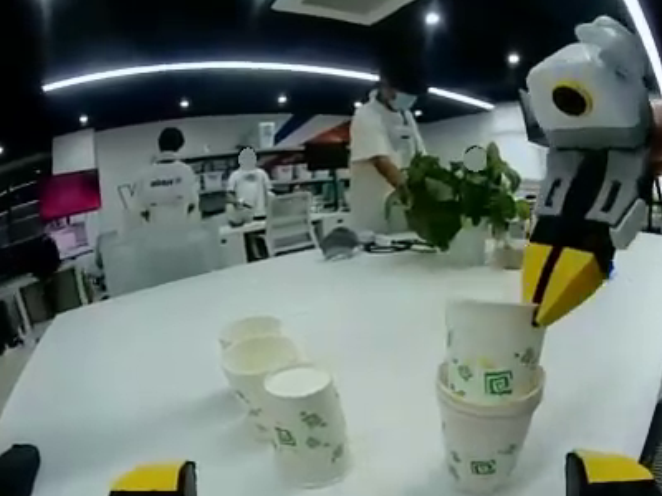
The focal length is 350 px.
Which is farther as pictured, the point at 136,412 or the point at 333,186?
the point at 333,186

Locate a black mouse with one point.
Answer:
(12,478)

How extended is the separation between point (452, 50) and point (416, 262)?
4173 mm

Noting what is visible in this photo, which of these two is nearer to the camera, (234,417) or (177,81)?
(234,417)

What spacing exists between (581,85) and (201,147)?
18.631ft

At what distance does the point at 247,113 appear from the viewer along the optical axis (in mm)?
5602

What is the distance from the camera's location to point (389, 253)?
1144 millimetres

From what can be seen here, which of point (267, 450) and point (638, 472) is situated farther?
point (267, 450)

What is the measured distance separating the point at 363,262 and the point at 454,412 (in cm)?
86.8

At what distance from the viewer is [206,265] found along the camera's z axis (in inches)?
45.64

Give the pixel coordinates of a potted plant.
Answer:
(457, 200)

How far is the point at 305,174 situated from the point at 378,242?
15.082 ft

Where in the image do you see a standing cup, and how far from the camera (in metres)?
(484, 440), 0.173 metres

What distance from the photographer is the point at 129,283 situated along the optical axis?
102.5cm

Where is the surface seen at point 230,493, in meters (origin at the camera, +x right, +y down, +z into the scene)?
(-0.089, 0.192, 0.223)

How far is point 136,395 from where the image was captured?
0.386 meters

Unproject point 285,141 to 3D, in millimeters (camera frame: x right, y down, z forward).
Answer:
(-829, -1886, 5952)

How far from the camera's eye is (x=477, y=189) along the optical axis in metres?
0.804

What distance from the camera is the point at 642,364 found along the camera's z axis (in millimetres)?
287

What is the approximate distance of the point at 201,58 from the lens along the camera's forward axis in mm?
3370
